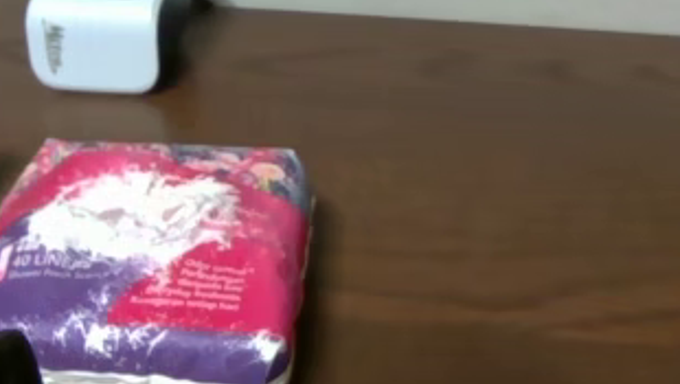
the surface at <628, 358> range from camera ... 30 centimeters
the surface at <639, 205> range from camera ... 39 centimeters
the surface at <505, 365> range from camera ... 30 centimeters
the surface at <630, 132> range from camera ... 45 centimeters
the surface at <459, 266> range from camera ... 35 centimeters
